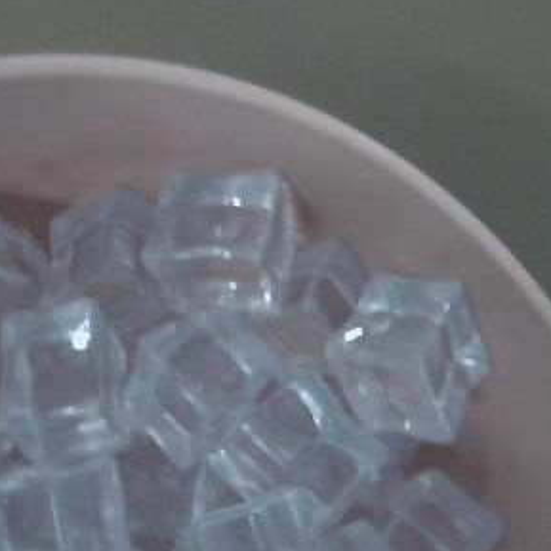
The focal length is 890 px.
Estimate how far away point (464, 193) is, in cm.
28.0
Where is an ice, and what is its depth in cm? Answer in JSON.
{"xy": [407, 359], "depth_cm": 17.0}
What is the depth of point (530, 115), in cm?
29.5
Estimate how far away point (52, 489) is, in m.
0.17
